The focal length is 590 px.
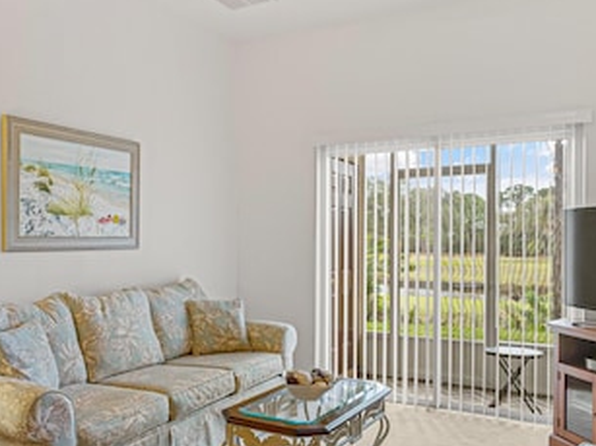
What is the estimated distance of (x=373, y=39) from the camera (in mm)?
4833

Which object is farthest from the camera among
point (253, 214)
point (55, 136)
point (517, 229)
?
point (253, 214)

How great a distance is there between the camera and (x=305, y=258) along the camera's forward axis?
5034 mm

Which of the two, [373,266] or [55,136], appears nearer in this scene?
[55,136]

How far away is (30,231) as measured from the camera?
3.38 meters

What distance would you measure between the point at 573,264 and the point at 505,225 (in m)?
0.61

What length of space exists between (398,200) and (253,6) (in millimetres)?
1887

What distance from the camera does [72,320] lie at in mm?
3323

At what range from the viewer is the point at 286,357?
411cm

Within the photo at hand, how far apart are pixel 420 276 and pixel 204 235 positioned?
180 cm

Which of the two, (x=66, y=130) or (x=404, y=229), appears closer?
(x=66, y=130)

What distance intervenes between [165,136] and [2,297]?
71.4 inches

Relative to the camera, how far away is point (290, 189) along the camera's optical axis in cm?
513

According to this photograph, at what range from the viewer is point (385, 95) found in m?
4.78

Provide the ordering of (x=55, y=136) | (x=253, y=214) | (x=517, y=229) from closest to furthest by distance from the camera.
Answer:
(x=55, y=136)
(x=517, y=229)
(x=253, y=214)

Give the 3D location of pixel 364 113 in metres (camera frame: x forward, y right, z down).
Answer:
(4.86, 0.53, -0.89)

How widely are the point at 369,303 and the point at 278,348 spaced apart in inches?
44.6

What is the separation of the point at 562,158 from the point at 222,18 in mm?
2799

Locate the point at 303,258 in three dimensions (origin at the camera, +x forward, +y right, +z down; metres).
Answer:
(5.04, 0.04, 0.31)

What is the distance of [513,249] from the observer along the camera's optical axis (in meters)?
4.31

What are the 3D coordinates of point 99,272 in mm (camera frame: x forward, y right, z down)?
(3885, -1344, 338)

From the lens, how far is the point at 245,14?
472 cm

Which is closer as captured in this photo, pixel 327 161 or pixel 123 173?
pixel 123 173
